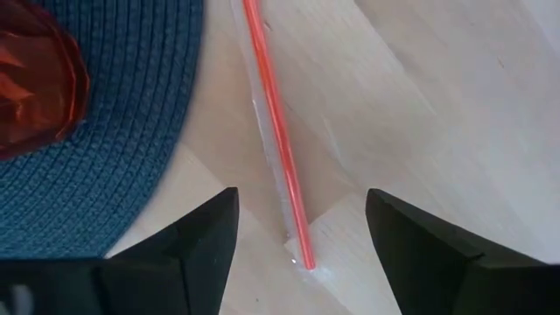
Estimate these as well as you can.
Q1. Is the thin red straw-like utensil at pixel (279, 130) sitting left or right of the fingertips? Reply in plain English.
A1. The thin red straw-like utensil at pixel (279, 130) lies to the gripper's left.

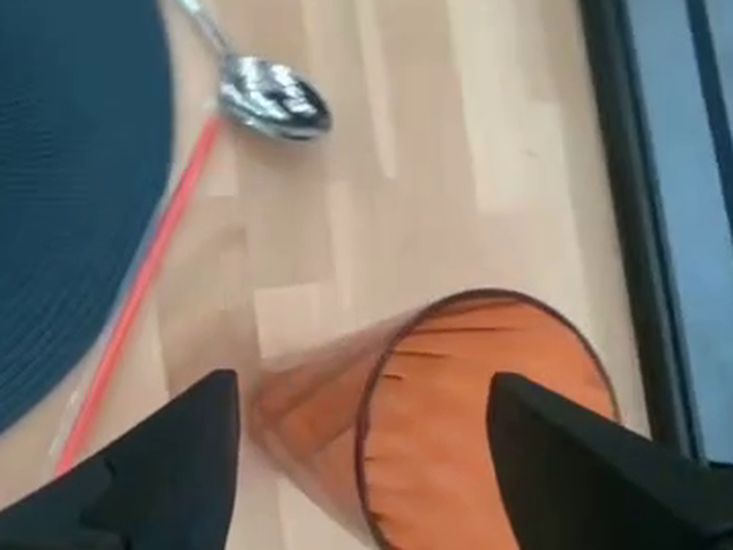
Q2. Is the red straw at pixel (137, 280) sitting left or right of the fingertips? Reply in plain English.
A2. The red straw at pixel (137, 280) lies to the gripper's left.

